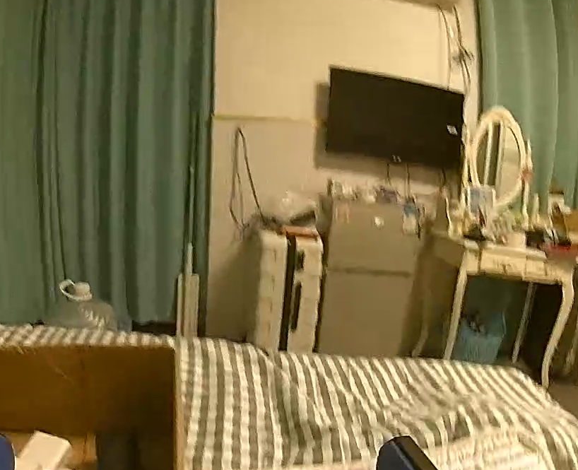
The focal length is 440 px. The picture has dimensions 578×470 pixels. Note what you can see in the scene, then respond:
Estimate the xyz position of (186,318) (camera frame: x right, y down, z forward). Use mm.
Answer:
(-536, 438, 2227)

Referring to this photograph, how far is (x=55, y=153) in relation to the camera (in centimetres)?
204.3

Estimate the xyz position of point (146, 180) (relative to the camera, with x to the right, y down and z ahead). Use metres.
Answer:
(-0.711, -0.291, 2.134)

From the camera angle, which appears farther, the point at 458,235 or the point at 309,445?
the point at 458,235

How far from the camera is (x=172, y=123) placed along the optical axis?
2.13 meters

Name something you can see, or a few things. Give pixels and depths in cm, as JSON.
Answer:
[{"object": "box", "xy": [70, 379], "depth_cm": 34.2}, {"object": "black block", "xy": [121, 463], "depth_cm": 29.7}]

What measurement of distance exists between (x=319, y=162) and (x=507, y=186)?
1044mm

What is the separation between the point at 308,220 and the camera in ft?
6.06

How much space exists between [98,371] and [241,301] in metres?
1.91

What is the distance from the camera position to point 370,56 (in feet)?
6.97

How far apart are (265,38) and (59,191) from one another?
134.1cm

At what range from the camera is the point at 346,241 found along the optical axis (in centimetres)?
184.3

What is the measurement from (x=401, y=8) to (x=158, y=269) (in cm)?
196.1

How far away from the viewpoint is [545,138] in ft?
7.00

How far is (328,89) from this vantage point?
2.13m

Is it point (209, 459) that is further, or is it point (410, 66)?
point (410, 66)

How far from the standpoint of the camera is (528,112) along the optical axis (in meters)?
2.11

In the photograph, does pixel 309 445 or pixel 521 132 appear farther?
pixel 521 132
